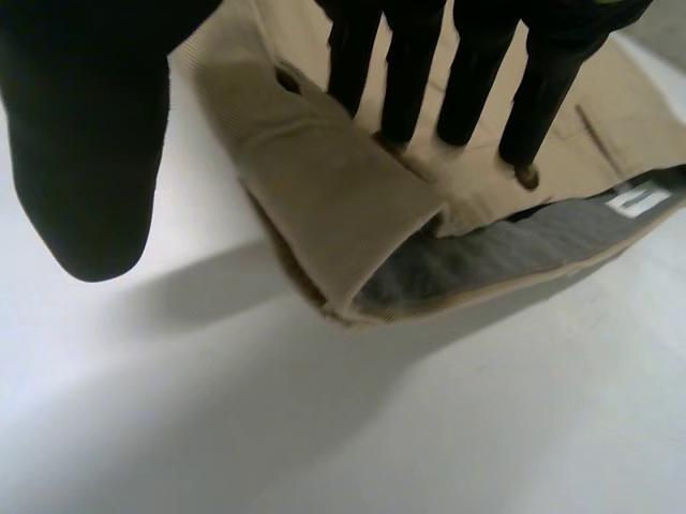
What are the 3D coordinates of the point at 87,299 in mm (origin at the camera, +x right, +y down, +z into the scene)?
(-82, 15, 137)

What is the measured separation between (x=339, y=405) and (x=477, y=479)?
52 mm

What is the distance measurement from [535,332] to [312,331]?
0.096 m

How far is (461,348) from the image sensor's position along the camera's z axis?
0.162 metres

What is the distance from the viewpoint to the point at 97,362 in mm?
128

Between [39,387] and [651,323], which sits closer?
[39,387]

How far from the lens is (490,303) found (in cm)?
17.8

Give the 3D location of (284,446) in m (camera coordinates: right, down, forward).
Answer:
(-0.017, 0.059, 0.129)

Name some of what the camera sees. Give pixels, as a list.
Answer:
- white label [638,200]

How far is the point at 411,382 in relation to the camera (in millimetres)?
149

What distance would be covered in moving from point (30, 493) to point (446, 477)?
0.119 metres

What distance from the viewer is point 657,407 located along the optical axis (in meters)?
0.173

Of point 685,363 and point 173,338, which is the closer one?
point 173,338

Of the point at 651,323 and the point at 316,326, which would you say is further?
the point at 651,323

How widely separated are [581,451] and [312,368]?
103 mm

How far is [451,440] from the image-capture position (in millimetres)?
143

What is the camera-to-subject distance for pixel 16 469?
11.1 cm

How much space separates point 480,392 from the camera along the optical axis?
0.154 meters
